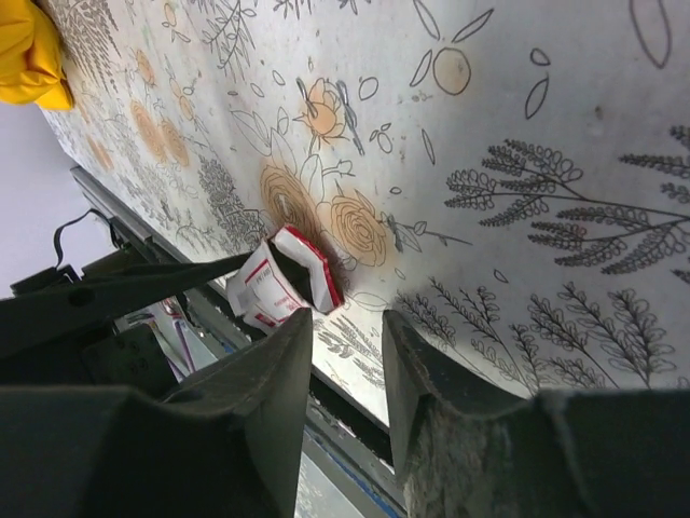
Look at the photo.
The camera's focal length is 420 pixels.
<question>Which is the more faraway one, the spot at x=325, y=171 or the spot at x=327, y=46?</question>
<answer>The spot at x=325, y=171.</answer>
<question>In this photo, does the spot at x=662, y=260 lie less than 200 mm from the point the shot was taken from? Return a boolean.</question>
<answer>True</answer>
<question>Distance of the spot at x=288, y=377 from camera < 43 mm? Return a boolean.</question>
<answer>False</answer>
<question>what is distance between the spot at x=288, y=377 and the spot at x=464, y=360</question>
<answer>Roughly 68 mm.</answer>
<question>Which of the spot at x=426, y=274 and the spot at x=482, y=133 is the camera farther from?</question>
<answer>The spot at x=426, y=274.</answer>
